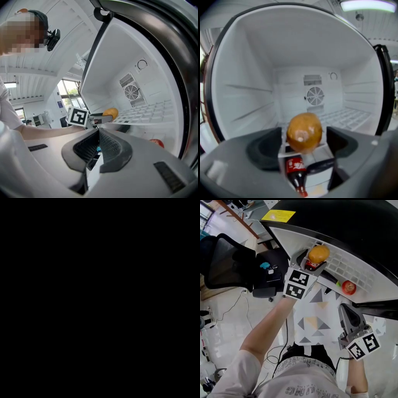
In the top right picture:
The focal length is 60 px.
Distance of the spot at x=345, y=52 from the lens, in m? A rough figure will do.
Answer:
0.12
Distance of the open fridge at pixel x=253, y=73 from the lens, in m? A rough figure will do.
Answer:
0.09
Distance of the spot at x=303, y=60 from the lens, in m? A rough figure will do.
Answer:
0.19
